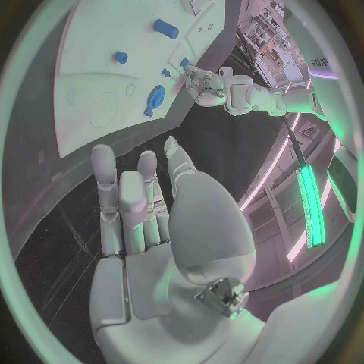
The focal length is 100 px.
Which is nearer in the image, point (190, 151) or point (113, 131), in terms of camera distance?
point (113, 131)

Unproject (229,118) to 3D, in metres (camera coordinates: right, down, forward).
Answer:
(0.550, -0.550, 0.948)

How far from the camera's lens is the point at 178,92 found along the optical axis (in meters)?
0.36

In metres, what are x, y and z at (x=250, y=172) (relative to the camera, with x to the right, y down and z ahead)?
(0.891, -0.094, 1.078)

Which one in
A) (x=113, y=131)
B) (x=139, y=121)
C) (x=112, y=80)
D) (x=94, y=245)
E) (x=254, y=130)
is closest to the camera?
(x=112, y=80)

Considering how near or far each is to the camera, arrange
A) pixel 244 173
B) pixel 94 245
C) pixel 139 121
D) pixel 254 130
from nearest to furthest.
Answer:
pixel 139 121, pixel 94 245, pixel 254 130, pixel 244 173

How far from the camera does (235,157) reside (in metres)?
1.07

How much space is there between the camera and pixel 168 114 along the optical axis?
1.497 ft

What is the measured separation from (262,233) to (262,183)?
84.3cm

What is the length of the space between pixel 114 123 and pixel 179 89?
28.0 cm

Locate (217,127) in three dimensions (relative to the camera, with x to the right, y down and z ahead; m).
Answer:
(0.420, -0.479, 1.005)

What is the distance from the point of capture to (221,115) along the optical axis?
952 millimetres

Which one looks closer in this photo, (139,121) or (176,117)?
(139,121)

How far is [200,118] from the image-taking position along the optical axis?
1002mm

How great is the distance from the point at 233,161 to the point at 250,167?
0.24 m

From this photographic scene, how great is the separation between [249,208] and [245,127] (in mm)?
1929

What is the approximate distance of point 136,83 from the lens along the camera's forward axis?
164mm

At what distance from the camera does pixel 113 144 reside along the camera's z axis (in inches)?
9.51

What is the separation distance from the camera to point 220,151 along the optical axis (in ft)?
3.56

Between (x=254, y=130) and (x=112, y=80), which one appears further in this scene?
(x=254, y=130)

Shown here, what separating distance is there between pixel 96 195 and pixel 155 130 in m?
0.54

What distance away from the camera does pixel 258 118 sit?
0.87 m

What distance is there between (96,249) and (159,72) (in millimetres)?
773
